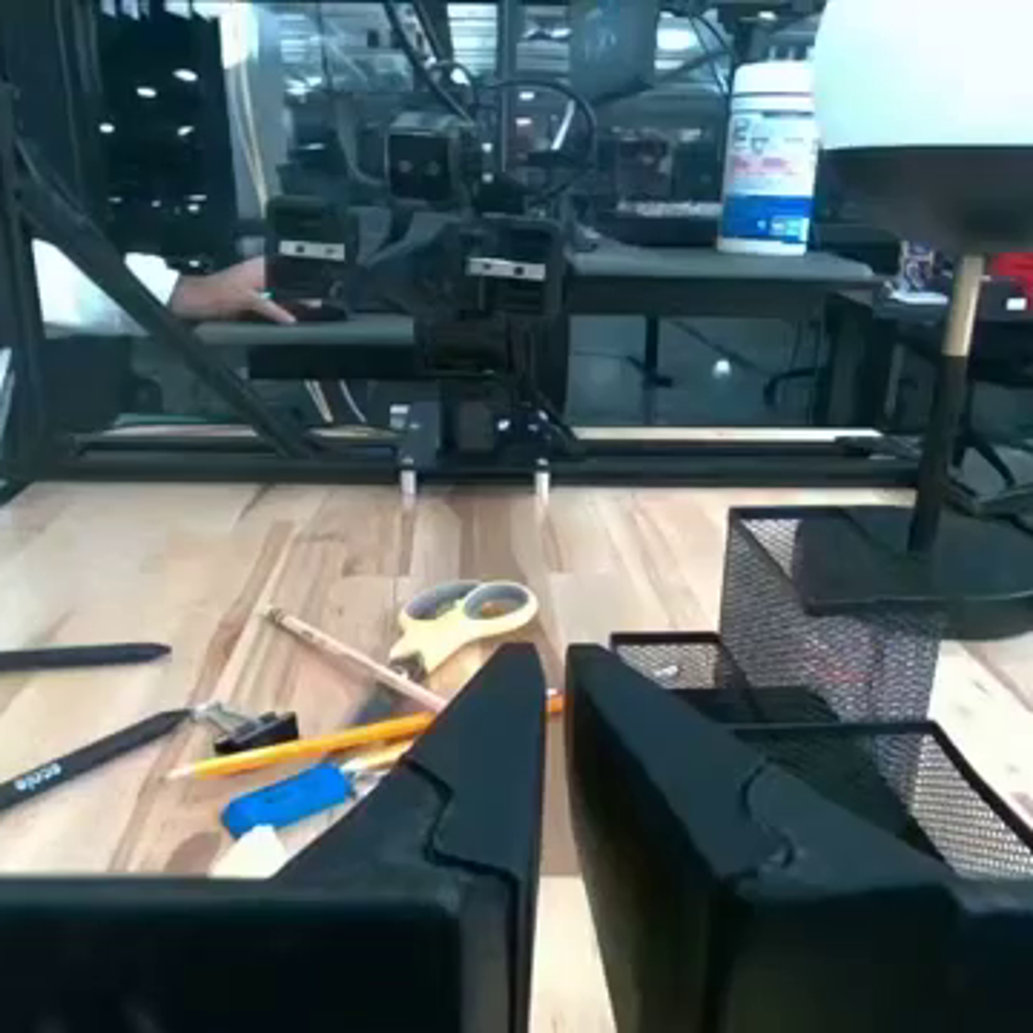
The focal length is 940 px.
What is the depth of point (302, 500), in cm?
71.5
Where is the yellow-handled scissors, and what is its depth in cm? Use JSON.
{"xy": [469, 612], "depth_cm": 53.0}
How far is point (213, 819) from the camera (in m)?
0.357
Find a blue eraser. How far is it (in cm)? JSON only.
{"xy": [317, 790], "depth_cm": 37.5}
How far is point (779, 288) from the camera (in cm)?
123.8
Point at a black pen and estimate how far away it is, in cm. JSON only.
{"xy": [73, 764], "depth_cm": 38.3}
